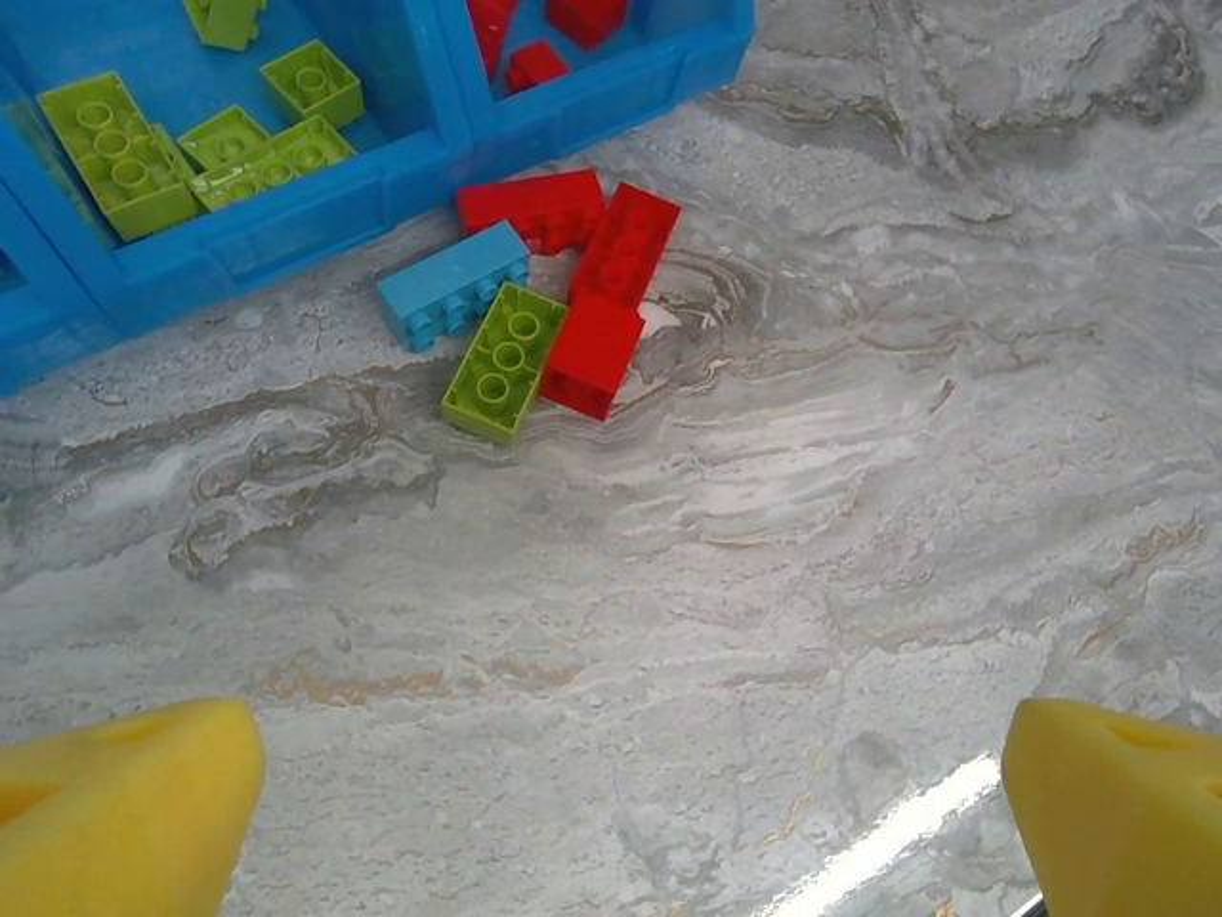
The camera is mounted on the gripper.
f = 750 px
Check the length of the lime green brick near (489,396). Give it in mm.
approx. 68 millimeters
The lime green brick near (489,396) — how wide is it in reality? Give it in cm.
approx. 3.2 centimeters
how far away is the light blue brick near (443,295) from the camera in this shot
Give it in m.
approx. 0.307 meters
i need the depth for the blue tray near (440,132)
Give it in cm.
approx. 29.7 centimeters
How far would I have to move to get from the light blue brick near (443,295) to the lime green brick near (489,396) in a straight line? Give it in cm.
approx. 4.6 centimeters
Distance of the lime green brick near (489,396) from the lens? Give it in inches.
approx. 12.6 inches
